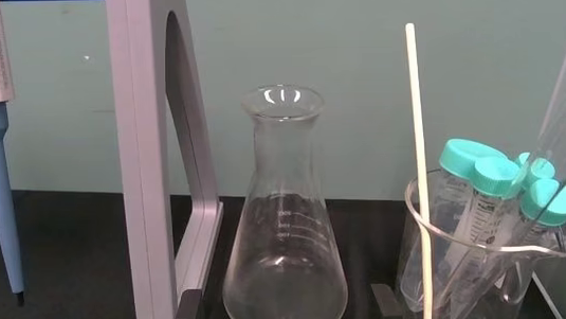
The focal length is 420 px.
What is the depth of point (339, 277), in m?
0.26
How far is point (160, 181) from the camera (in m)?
0.21
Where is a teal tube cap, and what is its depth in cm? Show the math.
Pixel: (535, 199)
Edges: (539, 223), (559, 184)
Apparent size = sqrt((559 - 539)^2 + (223 - 184)^2) = 44 px
True size ≈ 2.1 cm
Depth = focal length * true size / apparent size = 420 * 2.1 / 44 = 20.0 cm
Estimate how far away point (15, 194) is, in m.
0.42
